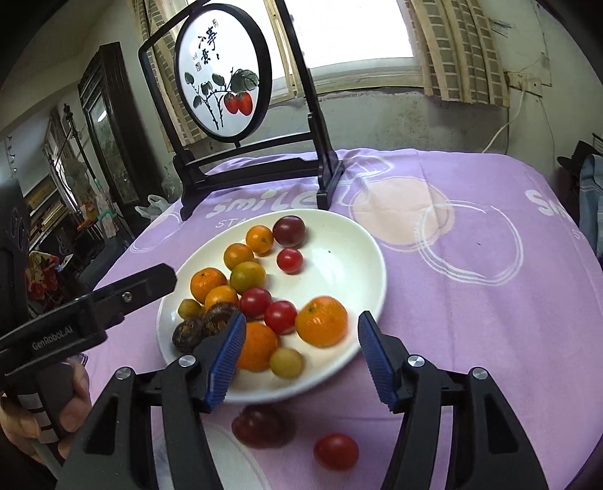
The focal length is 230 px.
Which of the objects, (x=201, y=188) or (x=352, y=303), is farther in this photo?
(x=201, y=188)

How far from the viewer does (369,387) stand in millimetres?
159

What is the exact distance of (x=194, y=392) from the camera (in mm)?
63

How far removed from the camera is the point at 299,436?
0.463 ft

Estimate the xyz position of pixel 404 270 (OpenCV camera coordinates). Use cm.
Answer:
(10.9, 1.4, 23.4)

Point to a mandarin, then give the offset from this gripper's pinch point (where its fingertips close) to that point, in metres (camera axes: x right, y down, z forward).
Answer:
(321, 321), offset (0.014, 0.014, 0.047)

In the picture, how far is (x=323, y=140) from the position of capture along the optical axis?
0.354m

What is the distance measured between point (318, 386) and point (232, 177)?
1.465ft

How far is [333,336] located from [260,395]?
73mm

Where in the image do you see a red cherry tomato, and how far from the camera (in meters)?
(335, 450), 0.111 meters

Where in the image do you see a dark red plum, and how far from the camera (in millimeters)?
(260,424), 129 millimeters

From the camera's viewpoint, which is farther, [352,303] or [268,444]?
[352,303]

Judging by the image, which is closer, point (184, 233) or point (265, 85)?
point (265, 85)

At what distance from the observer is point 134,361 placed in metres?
0.223

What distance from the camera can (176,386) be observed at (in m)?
0.060

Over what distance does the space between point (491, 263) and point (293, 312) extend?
219 mm

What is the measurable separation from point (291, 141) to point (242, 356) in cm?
34.9

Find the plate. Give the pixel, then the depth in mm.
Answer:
[339, 245], 274 mm

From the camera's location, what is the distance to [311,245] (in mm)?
296

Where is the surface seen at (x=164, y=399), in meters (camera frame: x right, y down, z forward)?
(-0.044, 0.045, 0.053)

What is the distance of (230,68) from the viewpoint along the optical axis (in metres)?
0.276
